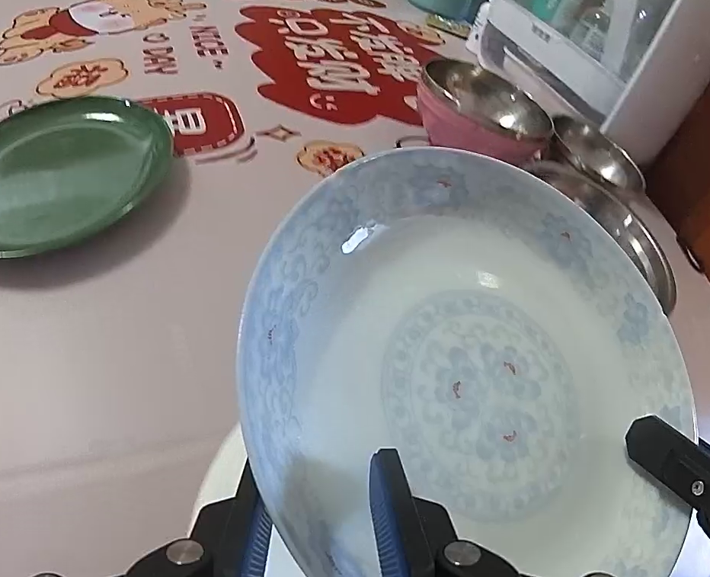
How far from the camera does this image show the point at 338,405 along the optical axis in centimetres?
13.6

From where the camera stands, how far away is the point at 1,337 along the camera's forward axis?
19.8 cm

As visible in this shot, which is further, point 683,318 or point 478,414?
point 683,318

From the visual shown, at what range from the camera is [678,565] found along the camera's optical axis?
0.699 feet

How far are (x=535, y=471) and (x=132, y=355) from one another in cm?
19.1

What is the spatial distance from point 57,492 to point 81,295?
4.32 inches

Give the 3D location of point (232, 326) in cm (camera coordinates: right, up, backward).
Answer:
(-6.4, -1.9, -24.0)

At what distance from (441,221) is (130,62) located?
39.6 cm

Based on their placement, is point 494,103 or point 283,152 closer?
point 283,152

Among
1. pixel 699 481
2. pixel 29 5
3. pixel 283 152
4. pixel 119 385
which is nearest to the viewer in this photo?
pixel 699 481

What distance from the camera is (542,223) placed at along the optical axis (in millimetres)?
184

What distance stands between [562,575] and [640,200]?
0.491 meters

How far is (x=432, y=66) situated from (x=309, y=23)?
25.9 cm

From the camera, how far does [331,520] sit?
0.393 ft

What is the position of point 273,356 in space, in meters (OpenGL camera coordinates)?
(-0.022, -0.018, -0.122)

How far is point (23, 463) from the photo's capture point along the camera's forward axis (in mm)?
164

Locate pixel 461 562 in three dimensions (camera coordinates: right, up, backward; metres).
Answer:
(0.020, -0.047, -0.071)

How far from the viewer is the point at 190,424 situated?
0.201m

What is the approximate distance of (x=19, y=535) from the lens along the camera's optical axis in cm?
14.4

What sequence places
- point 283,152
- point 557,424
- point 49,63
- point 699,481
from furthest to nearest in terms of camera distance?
point 49,63, point 283,152, point 557,424, point 699,481

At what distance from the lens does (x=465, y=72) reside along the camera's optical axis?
392 millimetres

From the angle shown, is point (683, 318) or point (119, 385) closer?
point (119, 385)
